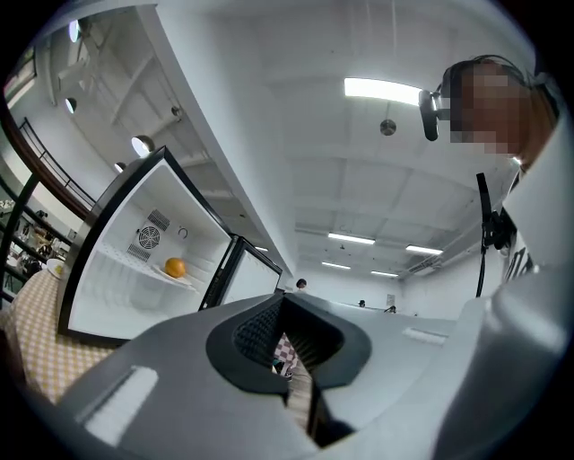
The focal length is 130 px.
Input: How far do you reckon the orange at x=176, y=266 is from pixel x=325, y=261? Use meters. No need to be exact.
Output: about 6.1 m
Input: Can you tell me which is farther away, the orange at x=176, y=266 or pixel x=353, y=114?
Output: pixel x=353, y=114
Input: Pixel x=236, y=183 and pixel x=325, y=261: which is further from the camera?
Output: pixel x=325, y=261
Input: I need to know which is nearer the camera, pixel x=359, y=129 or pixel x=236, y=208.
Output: pixel x=359, y=129
